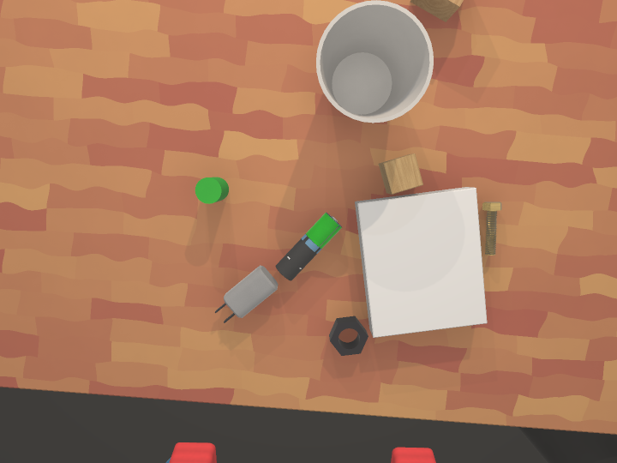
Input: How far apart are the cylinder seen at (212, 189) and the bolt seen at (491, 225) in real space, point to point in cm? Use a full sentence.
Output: Going straight from the cylinder seen at (212, 189) to the bolt seen at (491, 225) covers 25.8 cm.
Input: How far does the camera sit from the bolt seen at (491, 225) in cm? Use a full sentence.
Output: Along the camera's viewing axis, the bolt seen at (491, 225) is 41.2 cm out.
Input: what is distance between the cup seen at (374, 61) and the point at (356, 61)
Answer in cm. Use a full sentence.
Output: The real-world distance between the cup seen at (374, 61) and the point at (356, 61) is approximately 1.7 cm.
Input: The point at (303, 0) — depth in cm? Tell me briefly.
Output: The depth of the point at (303, 0) is 39.6 cm.
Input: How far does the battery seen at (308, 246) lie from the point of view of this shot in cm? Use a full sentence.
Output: The distance from the camera to the battery seen at (308, 246) is 40.4 cm.
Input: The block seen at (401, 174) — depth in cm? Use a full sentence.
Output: The distance between the lens and the block seen at (401, 174) is 38.8 cm.
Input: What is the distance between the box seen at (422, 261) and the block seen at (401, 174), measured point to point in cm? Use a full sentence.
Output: The vector from the box seen at (422, 261) to the block seen at (401, 174) has a length of 8.2 cm.
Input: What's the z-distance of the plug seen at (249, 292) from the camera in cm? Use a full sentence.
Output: Measured from the camera, the plug seen at (249, 292) is 40.5 cm away.
